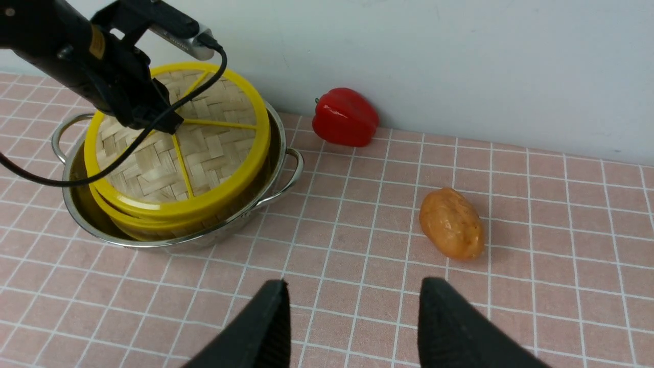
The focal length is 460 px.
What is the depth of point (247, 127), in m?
0.58
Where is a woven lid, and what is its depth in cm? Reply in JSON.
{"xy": [189, 169], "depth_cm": 55.1}
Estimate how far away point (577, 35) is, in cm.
52.5
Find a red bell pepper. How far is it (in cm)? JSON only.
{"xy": [346, 119], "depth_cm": 63.9}
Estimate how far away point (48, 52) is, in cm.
36.3
